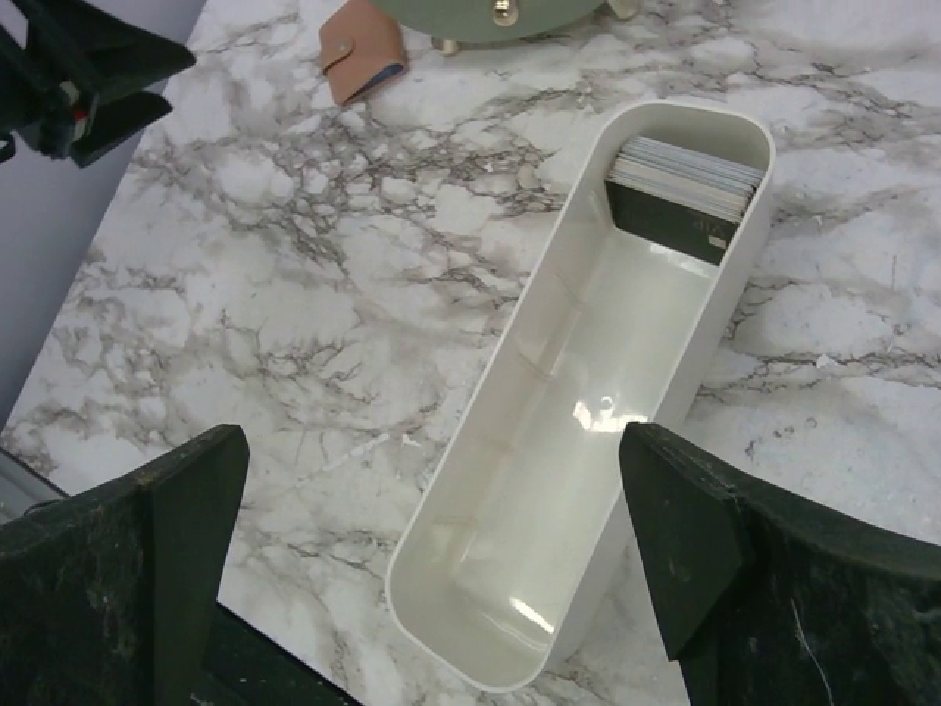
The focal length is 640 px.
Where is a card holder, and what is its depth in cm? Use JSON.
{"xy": [360, 36], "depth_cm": 58.8}
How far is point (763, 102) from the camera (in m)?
0.426
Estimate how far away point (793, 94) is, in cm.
41.8
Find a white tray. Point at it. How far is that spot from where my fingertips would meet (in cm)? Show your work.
Where the fingertips would meet: at (434, 436), depth ~ 14.9 cm
White tray: at (507, 552), depth ~ 41.6 cm
Forward = object depth - fingertip depth = 41.6 - 14.9 = 26.7 cm
Right of the fingertips ~ 3.6 cm
Down from the fingertips ~ 10.9 cm
Straight-line distance = sqrt(forward**2 + right**2 + down**2) = sqrt(26.7**2 + 3.6**2 + 10.9**2) = 29.1 cm
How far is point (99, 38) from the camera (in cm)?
37.9
